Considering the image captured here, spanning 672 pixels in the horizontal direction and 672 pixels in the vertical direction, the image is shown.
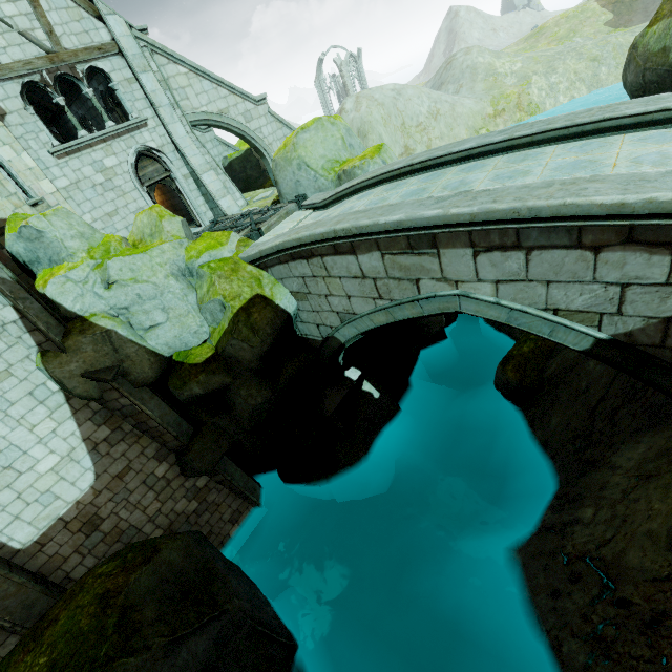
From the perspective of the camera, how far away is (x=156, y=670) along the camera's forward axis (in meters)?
6.22

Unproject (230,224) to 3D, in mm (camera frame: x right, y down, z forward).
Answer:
(-4120, -4366, 13117)

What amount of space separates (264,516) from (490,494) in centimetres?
847

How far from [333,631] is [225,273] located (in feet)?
35.5

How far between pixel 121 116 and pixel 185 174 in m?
5.81

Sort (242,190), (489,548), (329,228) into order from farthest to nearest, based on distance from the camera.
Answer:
(242,190), (489,548), (329,228)

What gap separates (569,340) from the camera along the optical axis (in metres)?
4.99

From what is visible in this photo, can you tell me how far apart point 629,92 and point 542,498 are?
34.7ft

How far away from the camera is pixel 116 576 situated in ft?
23.4

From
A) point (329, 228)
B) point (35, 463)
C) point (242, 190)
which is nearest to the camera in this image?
point (329, 228)

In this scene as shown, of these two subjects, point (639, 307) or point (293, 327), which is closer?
point (639, 307)

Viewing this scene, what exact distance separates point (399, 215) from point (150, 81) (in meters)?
12.6

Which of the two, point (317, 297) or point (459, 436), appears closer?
point (317, 297)

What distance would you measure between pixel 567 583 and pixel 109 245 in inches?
503

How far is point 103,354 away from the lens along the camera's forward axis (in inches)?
323

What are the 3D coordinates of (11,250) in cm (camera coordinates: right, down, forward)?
(-785, -207, 812)

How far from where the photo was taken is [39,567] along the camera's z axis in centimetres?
788

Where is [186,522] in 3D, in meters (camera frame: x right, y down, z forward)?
(-4.59, 5.71, 10.30)

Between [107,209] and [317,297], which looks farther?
[107,209]

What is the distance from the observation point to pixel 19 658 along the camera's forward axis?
637 cm

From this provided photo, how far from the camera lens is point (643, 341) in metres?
4.43

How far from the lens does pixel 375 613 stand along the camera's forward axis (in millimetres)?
10305

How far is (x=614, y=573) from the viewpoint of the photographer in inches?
238
